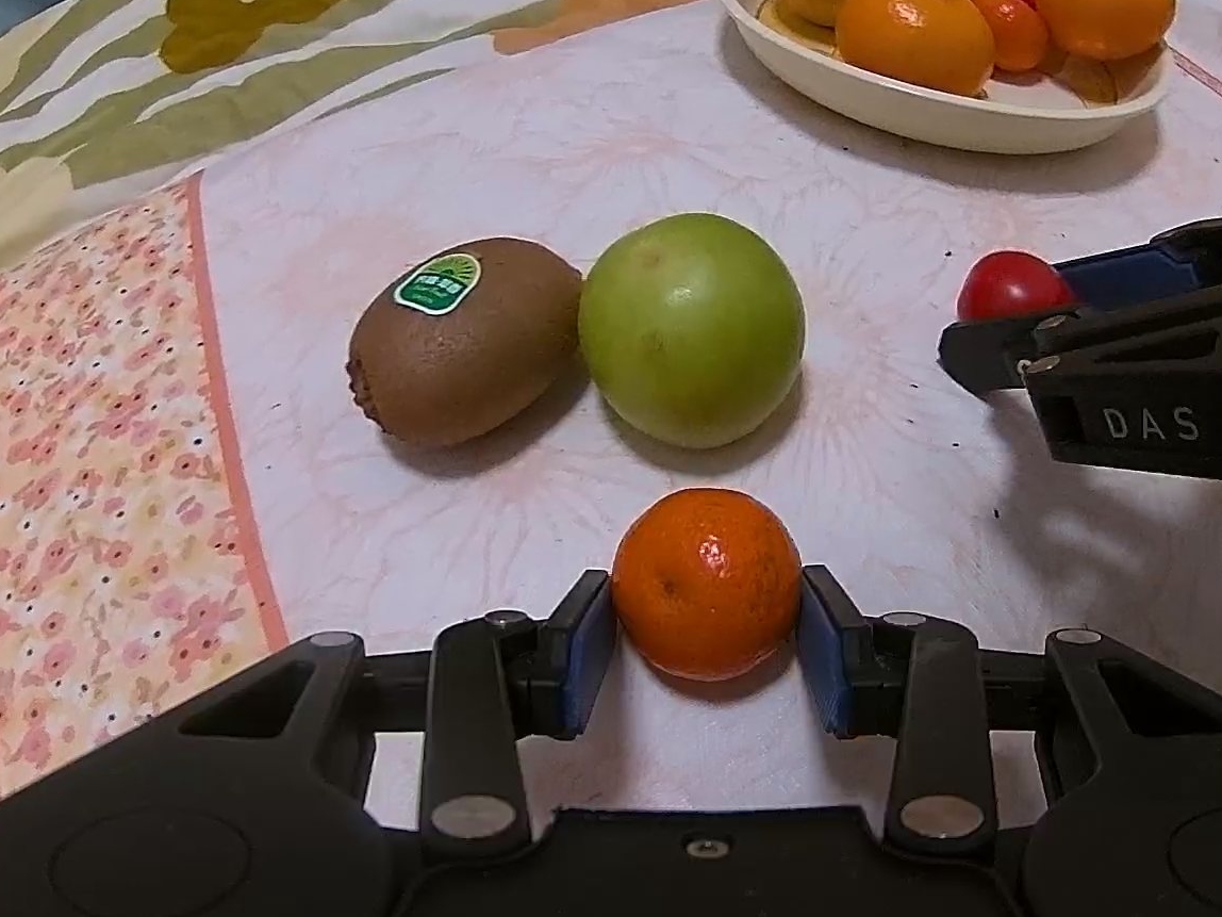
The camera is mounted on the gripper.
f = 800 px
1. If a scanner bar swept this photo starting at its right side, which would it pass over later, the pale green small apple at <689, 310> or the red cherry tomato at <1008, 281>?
the pale green small apple
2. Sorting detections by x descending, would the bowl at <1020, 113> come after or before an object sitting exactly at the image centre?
before
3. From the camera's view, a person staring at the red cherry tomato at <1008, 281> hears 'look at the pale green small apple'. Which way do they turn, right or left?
left
